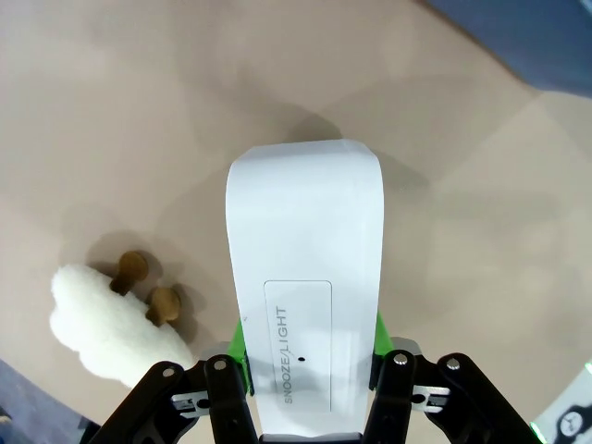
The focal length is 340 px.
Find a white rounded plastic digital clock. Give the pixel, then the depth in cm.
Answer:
(305, 251), 9.7 cm

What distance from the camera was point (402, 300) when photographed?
0.195 metres

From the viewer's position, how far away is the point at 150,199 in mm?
173

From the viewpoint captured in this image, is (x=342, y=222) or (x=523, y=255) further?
(x=523, y=255)

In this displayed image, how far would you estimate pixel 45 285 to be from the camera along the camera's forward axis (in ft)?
0.647

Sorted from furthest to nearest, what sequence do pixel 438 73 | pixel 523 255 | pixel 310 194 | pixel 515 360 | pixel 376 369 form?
1. pixel 515 360
2. pixel 523 255
3. pixel 438 73
4. pixel 376 369
5. pixel 310 194

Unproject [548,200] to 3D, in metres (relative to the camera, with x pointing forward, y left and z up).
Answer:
(0.171, -0.161, 0.017)

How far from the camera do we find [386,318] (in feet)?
0.658

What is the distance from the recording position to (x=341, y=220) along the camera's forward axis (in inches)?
3.68

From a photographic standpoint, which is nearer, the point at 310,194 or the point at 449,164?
the point at 310,194

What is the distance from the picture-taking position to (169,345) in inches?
6.88

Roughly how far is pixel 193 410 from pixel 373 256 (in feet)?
0.255

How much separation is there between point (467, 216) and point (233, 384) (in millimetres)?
153

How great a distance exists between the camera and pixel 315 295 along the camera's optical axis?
0.336ft

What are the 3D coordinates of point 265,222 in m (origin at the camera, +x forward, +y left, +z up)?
(0.095, 0.009, 0.001)

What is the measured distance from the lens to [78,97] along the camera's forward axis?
151 mm

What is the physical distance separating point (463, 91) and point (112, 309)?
0.729 ft

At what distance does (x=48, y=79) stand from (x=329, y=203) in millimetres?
184
